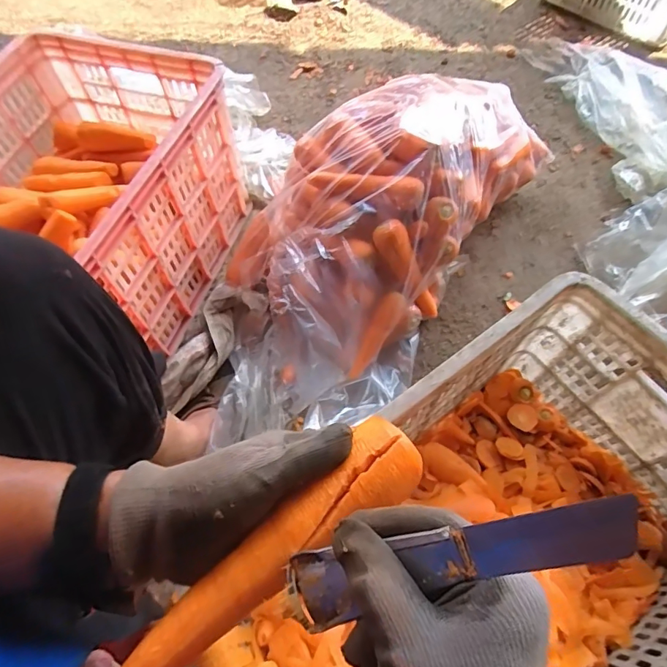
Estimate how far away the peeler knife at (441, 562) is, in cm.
20.3
